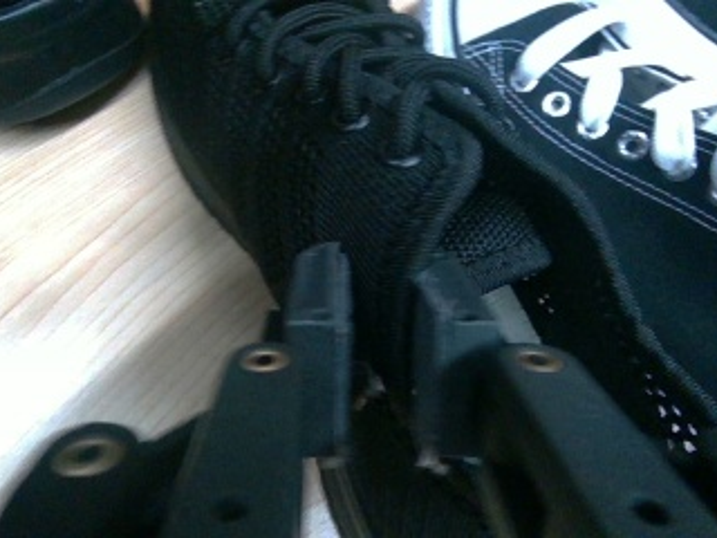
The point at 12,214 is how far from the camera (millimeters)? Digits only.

173

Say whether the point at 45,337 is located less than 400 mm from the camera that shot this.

yes

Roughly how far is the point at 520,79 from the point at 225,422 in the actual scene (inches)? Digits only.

6.7

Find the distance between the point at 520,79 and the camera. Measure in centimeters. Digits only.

18.3

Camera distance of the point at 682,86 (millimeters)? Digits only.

173

